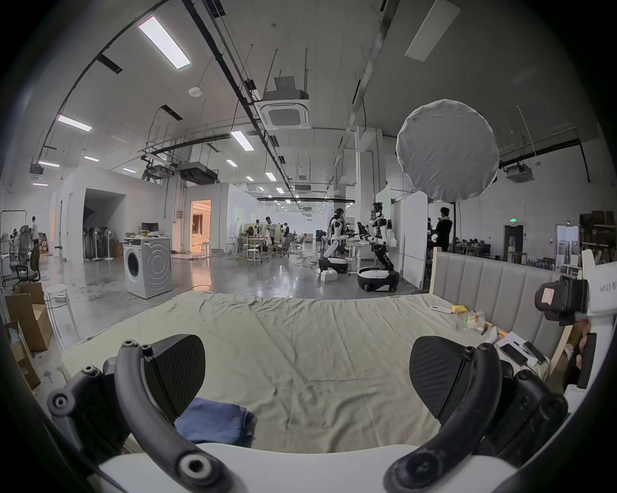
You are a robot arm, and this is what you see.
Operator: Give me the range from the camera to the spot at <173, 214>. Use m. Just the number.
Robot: 5.985
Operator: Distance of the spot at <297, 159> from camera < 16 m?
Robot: yes
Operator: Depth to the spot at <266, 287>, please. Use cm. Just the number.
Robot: 318.9
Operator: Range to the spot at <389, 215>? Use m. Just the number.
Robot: 3.929
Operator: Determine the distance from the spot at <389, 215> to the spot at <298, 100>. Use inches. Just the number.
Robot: 121.1
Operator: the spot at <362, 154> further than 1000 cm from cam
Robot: no
